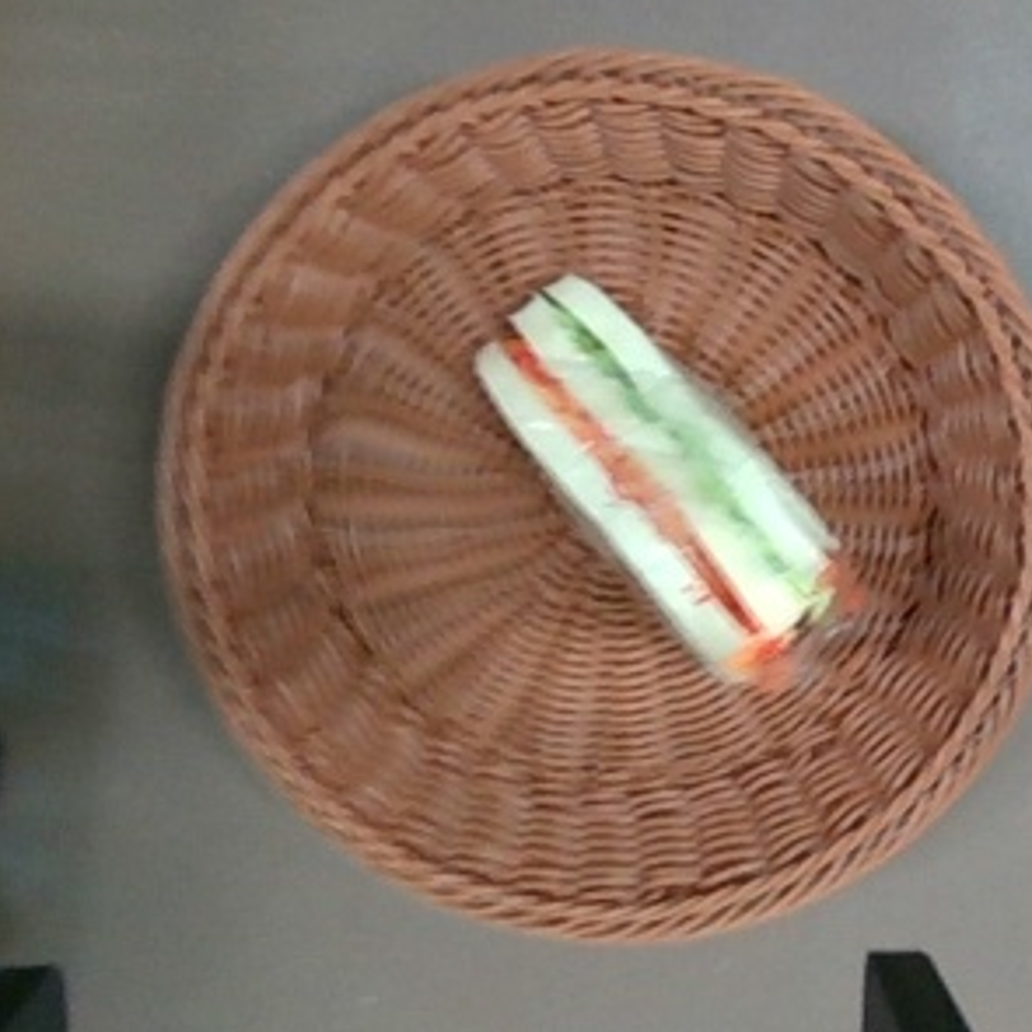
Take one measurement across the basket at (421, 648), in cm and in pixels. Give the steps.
Actual size ≈ 29.1 cm
Edge pixels: (613, 54), (613, 939)
Size in pixels = 939 − 54 = 885 px
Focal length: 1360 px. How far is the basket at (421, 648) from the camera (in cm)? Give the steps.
Depth = focal length × actual size ÷ size in pixels = 1360 × 29.1 ÷ 885 = 44.7 cm
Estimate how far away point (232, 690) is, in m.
0.455
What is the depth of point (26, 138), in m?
0.467
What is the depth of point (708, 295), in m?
0.461
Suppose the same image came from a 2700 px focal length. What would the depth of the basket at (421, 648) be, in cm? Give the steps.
Depth = focal length × actual size ÷ size in pixels = 2700 × 29.1 ÷ 885 = 88.8 cm
